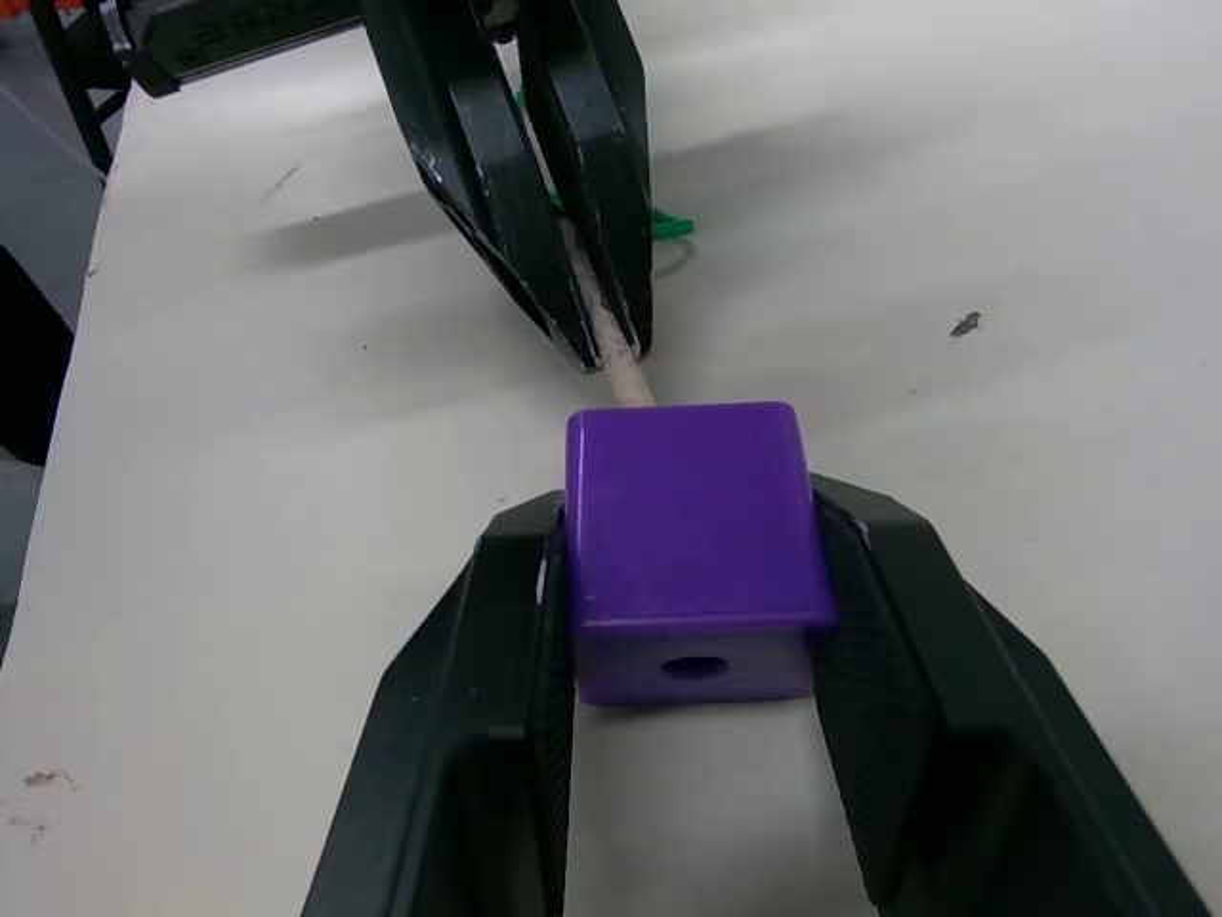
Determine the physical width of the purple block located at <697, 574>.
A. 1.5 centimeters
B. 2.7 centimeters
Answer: B.
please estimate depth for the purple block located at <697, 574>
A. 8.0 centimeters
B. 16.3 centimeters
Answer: A.
